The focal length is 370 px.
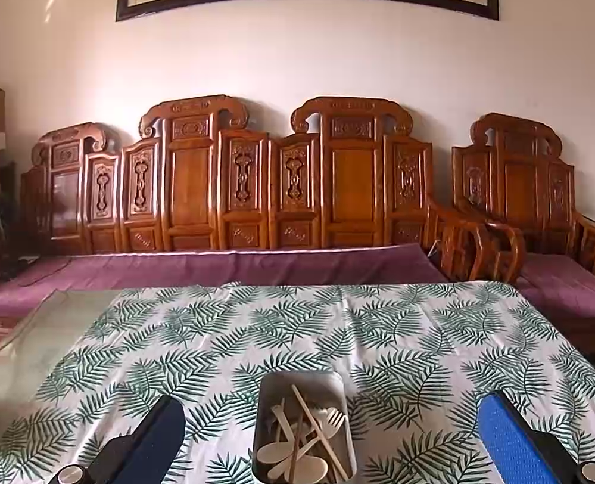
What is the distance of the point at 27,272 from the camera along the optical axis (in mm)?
1391

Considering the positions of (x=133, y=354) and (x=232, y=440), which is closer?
(x=232, y=440)

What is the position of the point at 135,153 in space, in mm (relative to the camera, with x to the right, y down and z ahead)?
(-757, -430, 1566)

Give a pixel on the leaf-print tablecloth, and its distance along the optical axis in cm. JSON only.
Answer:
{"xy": [392, 341], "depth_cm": 68.0}

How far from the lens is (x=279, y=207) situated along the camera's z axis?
1.554m

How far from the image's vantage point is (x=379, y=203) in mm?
1533

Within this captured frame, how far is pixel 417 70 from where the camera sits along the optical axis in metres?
1.458

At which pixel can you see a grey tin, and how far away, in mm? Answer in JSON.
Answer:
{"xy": [304, 438], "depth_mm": 445}

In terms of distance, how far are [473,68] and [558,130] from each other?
1.839ft

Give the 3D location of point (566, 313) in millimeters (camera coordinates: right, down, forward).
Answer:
(899, 211, 973)

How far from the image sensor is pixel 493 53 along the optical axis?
1401mm

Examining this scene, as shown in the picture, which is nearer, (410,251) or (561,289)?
(561,289)

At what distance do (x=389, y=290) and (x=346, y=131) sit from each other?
0.859 metres

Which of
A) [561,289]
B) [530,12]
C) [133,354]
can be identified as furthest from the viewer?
[530,12]

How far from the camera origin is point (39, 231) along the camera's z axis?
63.56 inches

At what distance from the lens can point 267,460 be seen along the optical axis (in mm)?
392

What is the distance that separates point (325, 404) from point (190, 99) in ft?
4.706

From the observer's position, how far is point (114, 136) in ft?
5.199

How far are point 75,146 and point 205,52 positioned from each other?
0.781 m
